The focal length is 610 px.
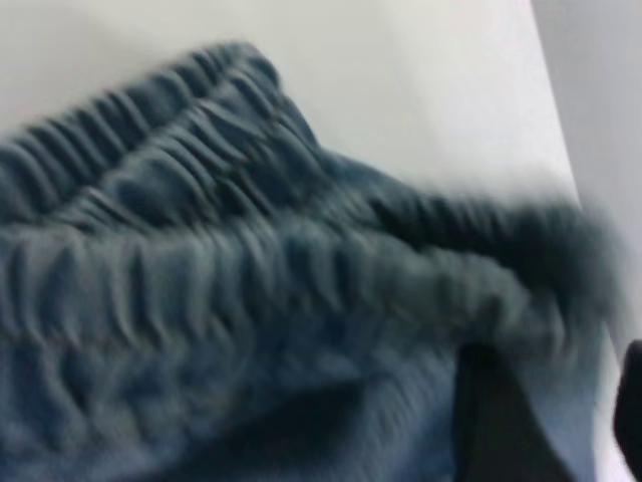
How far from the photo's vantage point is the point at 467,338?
11.5cm

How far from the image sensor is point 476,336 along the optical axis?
4.49 inches

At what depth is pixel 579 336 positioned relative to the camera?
11.8 cm

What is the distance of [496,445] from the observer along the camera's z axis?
89 millimetres
